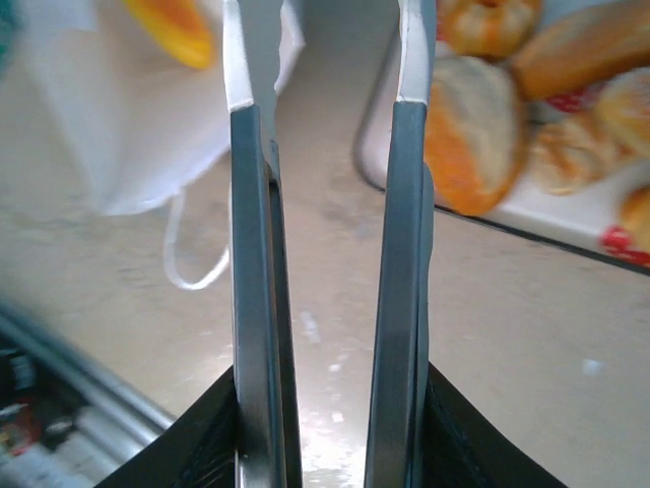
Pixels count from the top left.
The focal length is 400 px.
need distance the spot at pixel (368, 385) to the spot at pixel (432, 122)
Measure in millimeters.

Approx. 236 mm

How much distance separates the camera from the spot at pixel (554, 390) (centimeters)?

Approx. 32.9 cm

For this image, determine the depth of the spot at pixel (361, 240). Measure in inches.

Approx. 15.1 in

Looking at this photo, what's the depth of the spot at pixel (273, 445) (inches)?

Approx. 3.0 in

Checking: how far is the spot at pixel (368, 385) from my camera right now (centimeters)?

Approx. 36.4 cm

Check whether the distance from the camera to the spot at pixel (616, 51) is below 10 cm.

No

